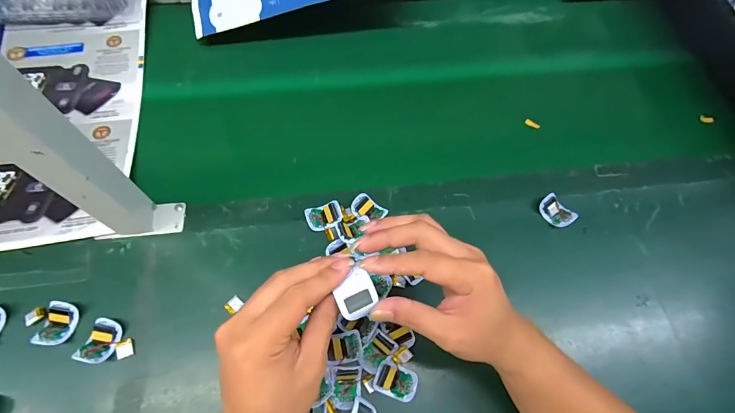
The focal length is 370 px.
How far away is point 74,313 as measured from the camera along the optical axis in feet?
1.27

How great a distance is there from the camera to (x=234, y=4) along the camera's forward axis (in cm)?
59.4

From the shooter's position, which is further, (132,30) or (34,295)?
(132,30)

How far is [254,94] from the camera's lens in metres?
0.65

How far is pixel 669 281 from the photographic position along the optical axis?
44.9 cm

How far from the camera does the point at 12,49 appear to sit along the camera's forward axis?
0.56 meters

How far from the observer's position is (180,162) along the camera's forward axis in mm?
584

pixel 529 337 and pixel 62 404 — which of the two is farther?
pixel 62 404

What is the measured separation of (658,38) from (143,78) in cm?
91.9

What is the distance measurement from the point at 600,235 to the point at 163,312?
1.743 feet

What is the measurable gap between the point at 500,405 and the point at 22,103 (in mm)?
476

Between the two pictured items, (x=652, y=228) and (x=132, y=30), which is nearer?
(x=652, y=228)

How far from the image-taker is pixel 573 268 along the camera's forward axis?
45.1 cm

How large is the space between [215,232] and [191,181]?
8.07 inches

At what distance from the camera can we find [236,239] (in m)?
0.44

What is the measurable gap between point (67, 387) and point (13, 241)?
0.18m

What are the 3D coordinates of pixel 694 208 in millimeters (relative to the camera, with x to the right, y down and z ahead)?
(428, 3, 479)

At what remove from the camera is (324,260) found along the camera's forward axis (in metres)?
0.28

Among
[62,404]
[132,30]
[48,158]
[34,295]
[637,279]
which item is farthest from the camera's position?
[132,30]

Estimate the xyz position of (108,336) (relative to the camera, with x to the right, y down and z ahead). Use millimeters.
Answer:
(-271, 136, 383)

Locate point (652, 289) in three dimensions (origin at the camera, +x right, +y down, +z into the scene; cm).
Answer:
(34.2, 10.0, 44.0)

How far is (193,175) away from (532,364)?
1.798ft

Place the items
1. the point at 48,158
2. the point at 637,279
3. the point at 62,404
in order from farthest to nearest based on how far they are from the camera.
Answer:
the point at 637,279 > the point at 62,404 > the point at 48,158
